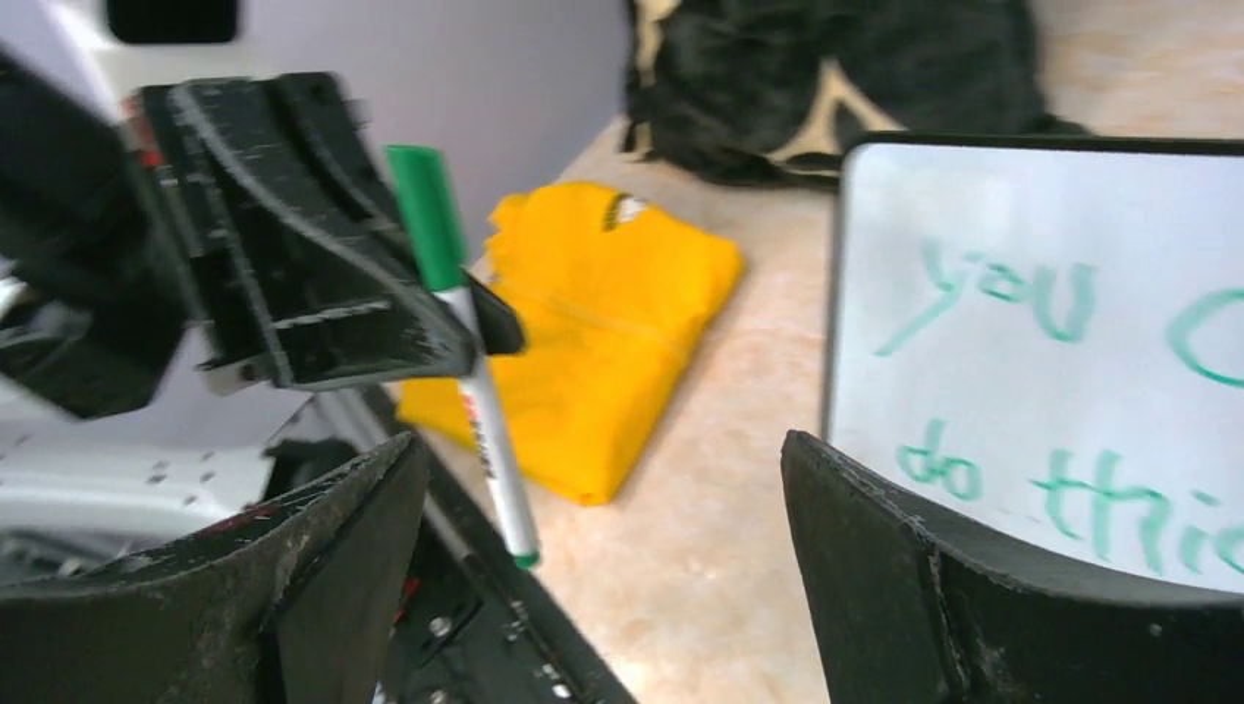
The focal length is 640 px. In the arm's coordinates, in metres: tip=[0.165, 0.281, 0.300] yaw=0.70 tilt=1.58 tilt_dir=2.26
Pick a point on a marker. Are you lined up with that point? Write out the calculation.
Marker: pixel (426, 198)
Where the gripper would land if lowered straight down: (847, 701)
Gap right in the image ≈ -0.033 m
Gap up in the image ≈ 0.062 m
Image right, in the arm's axes = (cos(yaw), sin(yaw)) = (cos(0.70), sin(0.70)) = (0.765, 0.644)
Image up, in the arm's axes = (-sin(yaw), cos(yaw)) = (-0.644, 0.765)
Move = gap right × image right + gap up × image up = -0.033 × (0.765, 0.644) + 0.062 × (-0.644, 0.765) = (-0.065, 0.026) m
Goal = tip + move = (0.165, 0.281) + (-0.065, 0.026) = (0.100, 0.307) m
Distance to move = √((-0.065)² + 0.026²) = 0.070 m
Lined up (within 0.02 m)? 0.070 ≥ 0.02, so no
